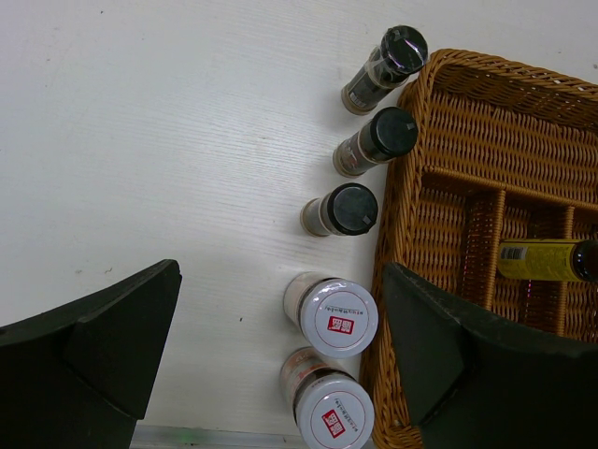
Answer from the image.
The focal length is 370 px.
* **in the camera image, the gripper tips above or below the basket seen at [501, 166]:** below
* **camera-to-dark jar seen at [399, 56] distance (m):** 0.291
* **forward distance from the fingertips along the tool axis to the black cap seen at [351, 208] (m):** 0.107
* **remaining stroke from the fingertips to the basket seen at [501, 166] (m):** 0.243
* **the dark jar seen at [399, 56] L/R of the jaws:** right
